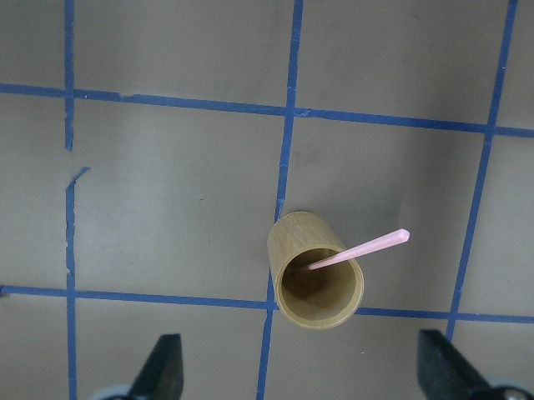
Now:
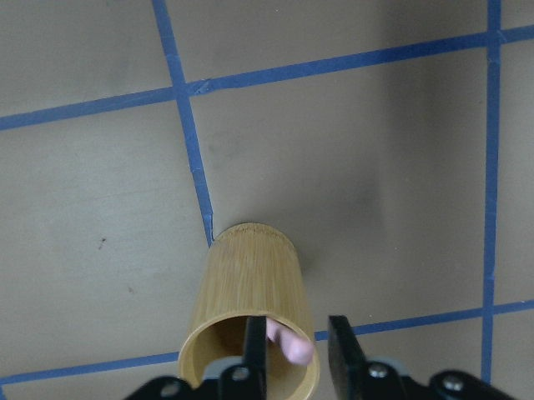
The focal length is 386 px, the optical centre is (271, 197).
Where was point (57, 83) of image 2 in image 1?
[211, 85]
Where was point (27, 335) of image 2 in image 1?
[114, 259]
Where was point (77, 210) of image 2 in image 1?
[191, 173]
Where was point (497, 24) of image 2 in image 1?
[494, 122]
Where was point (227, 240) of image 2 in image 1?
[296, 217]
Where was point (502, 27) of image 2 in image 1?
[496, 124]
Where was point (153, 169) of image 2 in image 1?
[254, 158]
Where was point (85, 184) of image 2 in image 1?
[204, 156]
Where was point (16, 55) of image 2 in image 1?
[191, 60]
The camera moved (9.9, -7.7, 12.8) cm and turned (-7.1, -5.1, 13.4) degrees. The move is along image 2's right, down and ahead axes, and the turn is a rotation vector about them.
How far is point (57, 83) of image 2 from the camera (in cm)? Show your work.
Same point in image 1: (211, 85)
Lens distortion: small
Without the rotation = (211, 85) rotated by (7.1, 5.1, -13.4) degrees = (213, 47)
Shift in x = 213 - 57 = 156 px
Pixels from centre = 213 - 271 = -58 px
Depth = (focal length * move right - pixels from centre * move ahead) / shift = (386 * 9.9 - (-58) * 12.8) / 156 = (3821.4 - (-742.4)) / 156 = 4563.8 / 156 = 29.3 cm
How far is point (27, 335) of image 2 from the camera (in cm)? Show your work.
Same point in image 1: (114, 259)
Lens distortion: small
Without the rotation = (114, 259) rotated by (7.1, 5.1, -13.4) degrees = (167, 239)
Shift in x = 167 - 27 = 140 px
Pixels from centre = 167 - 271 = -104 px
Depth = (focal length * move right - pixels from centre * move ahead) / shift = (386 * 9.9 - (-104) * 12.8) / 140 = (3821.4 - (-1331.2)) / 140 = 5152.6 / 140 = 36.8 cm
